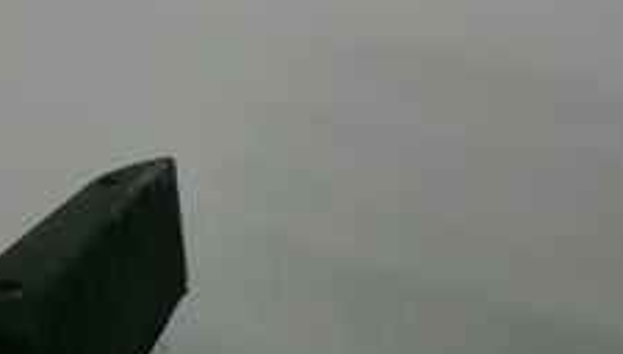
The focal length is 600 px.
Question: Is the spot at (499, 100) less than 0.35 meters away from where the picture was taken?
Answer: yes

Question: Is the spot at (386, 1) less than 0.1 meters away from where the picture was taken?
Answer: no

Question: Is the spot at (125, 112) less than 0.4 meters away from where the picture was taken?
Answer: yes

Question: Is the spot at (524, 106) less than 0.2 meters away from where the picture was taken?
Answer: yes

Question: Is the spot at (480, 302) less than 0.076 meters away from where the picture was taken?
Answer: no

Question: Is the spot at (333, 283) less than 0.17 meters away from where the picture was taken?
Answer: yes

